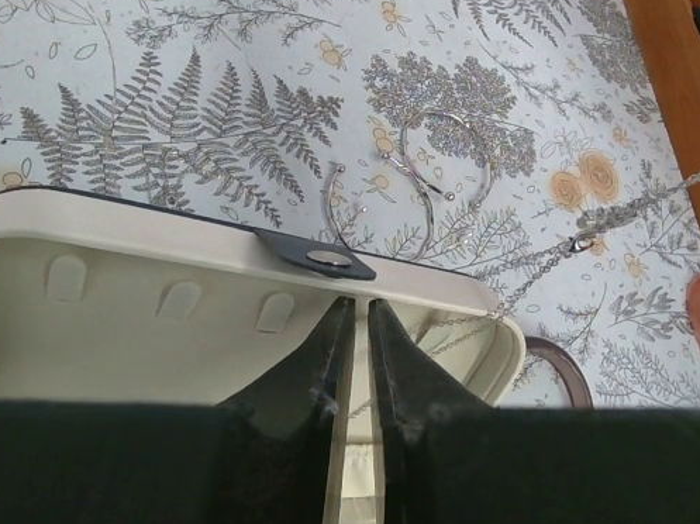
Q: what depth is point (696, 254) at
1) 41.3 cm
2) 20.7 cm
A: 1) 41.3 cm
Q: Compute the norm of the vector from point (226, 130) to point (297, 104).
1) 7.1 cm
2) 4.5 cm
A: 2) 4.5 cm
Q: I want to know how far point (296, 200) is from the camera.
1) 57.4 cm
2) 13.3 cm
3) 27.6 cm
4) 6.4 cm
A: 3) 27.6 cm
